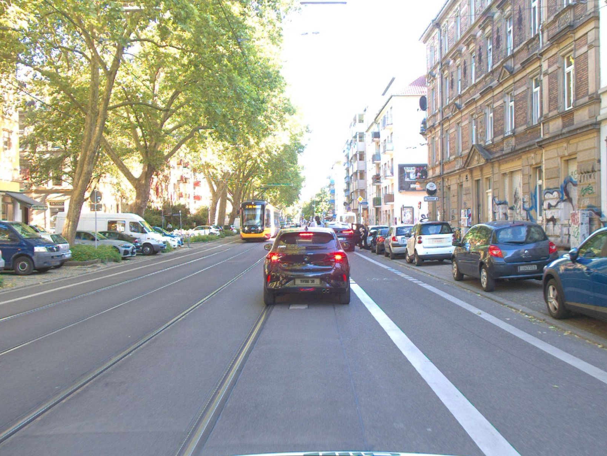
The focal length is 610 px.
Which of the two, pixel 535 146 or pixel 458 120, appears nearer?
pixel 535 146

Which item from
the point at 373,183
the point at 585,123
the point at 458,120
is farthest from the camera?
the point at 373,183

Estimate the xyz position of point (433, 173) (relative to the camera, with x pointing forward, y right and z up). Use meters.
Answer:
(46.76, 10.00, 4.02)

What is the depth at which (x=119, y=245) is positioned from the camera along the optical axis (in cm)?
3218

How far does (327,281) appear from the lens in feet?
36.9

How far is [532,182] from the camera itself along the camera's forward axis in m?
27.3

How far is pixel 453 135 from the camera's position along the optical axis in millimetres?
41116

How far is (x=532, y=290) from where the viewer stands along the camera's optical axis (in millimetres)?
13339

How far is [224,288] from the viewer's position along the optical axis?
1513 centimetres

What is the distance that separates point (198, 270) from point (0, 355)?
13.4 m

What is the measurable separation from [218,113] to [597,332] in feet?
86.3

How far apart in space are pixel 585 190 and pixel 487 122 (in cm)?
1261

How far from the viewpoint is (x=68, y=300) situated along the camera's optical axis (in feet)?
43.8

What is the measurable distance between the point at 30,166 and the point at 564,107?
157ft

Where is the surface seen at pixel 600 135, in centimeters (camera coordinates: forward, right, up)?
(2093, 1029, 303)

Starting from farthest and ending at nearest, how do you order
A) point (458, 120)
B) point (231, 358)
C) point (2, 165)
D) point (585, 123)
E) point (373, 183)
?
point (373, 183) > point (2, 165) > point (458, 120) > point (585, 123) > point (231, 358)

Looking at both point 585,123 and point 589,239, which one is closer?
point 589,239

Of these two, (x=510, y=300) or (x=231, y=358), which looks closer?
(x=231, y=358)

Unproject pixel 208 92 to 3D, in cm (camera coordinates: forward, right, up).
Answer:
(3072, -477, 645)

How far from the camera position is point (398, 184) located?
6512 cm

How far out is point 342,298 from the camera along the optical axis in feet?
38.8

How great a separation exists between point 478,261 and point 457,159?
26.9 meters

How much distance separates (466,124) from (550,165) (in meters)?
13.2
